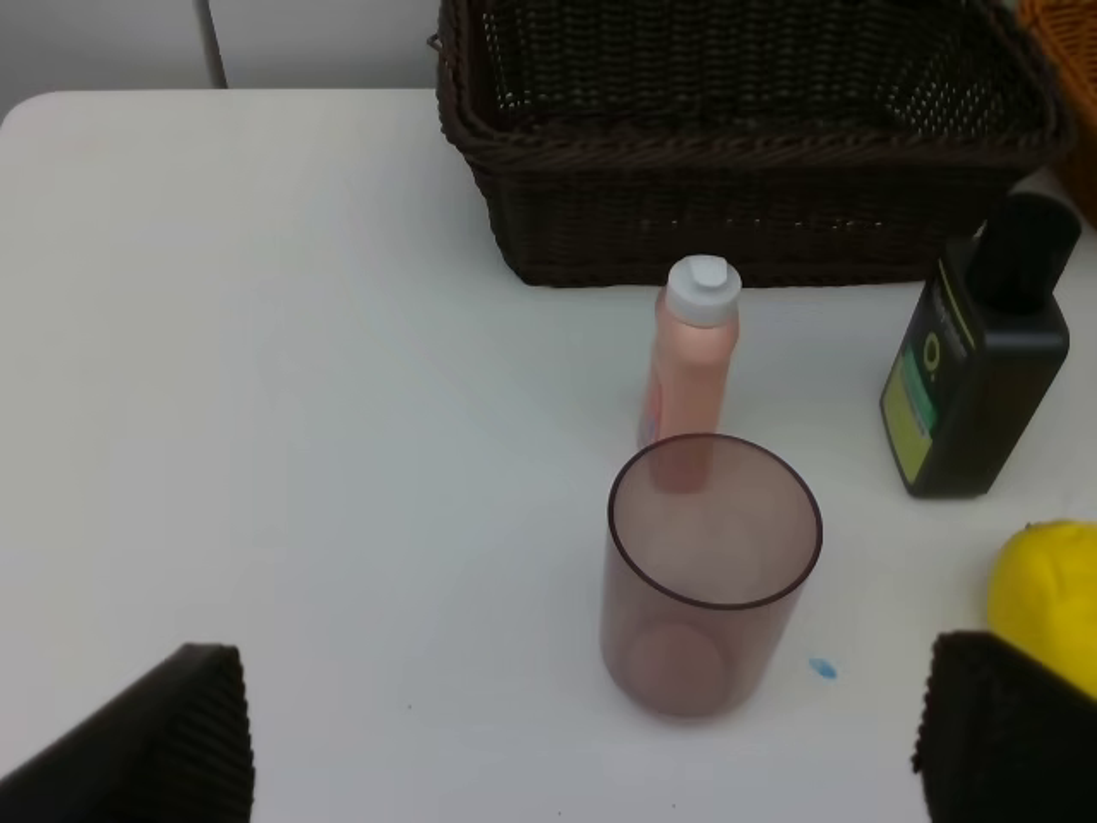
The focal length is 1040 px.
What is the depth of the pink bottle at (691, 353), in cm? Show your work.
Physical size ≈ 3.1 cm
Edge pixels: (654, 348), (729, 358)
Size in pixels = √((729 − 654)² + (358 − 348)²) = 76 px
Depth = focal length × physical size ÷ size in pixels = 1040 × 3.1 ÷ 76 = 42.4 cm
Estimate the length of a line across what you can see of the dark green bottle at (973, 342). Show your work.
Physical size ≈ 6.4 cm
Edge pixels: (914, 313), (1052, 382)
Size in pixels = √((1052 − 914)² + (382 − 313)²) = 154 px
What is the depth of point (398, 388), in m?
0.514
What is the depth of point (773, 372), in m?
0.529
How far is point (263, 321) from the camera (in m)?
0.540
